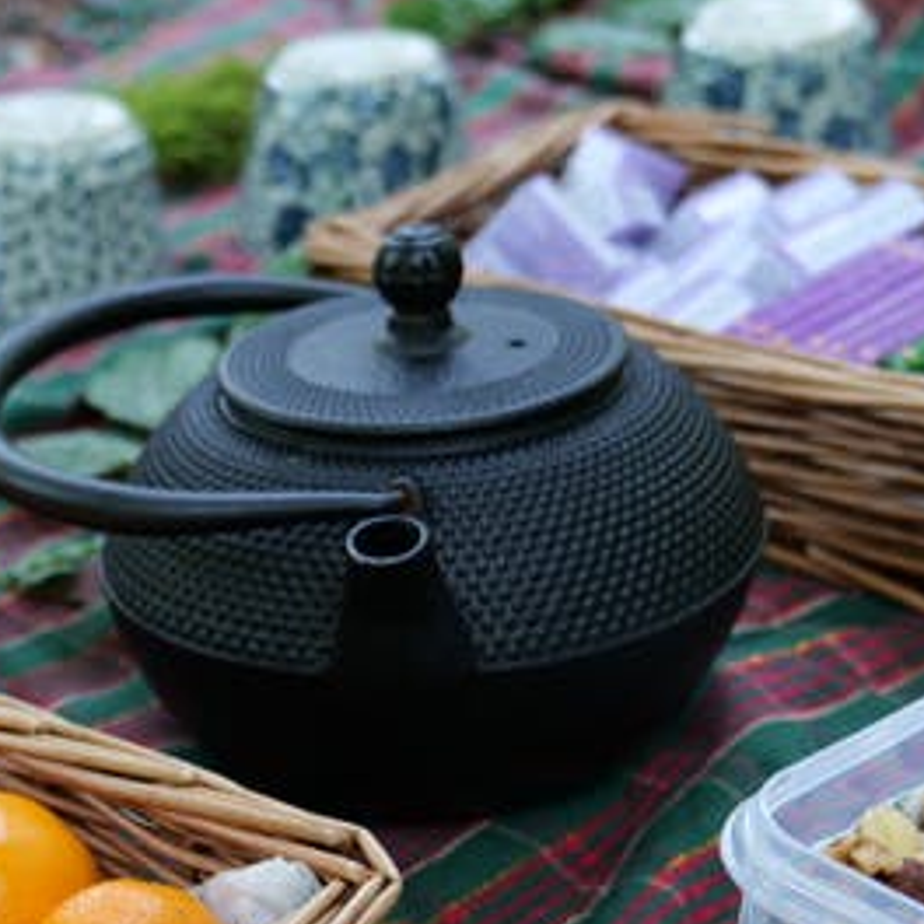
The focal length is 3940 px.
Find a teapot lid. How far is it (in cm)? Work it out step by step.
Pixel: (418, 351)
Opposite edges: (218, 372), (621, 334)
Apparent size = sqrt((621 - 218)^2 + (372 - 334)^2) = 405 px
Physical size ≈ 9.7 cm
Depth = focal length * physical size / apparent size = 3940 * 9.7 / 405 = 94.4 cm
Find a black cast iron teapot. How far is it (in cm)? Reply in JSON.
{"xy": [400, 533], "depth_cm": 90.0}
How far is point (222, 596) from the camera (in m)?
0.94
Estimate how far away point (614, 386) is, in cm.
95.1
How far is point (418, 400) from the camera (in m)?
0.93
